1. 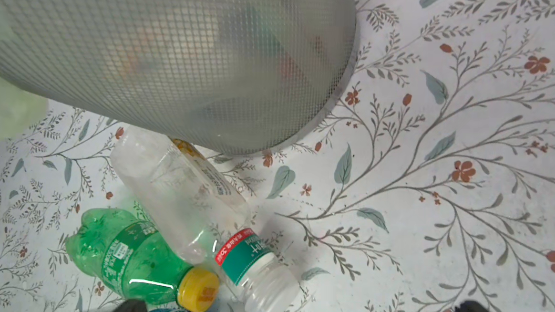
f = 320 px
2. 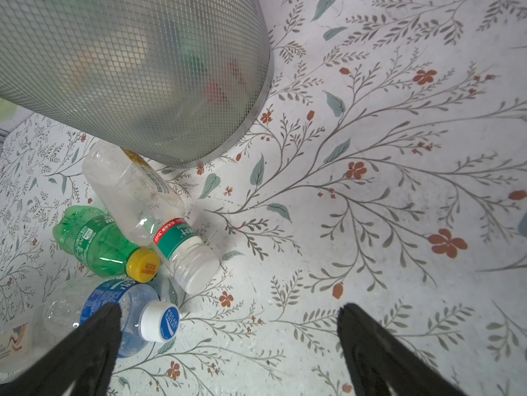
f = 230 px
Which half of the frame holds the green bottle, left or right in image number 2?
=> Left.
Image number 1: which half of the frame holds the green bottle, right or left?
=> Left.
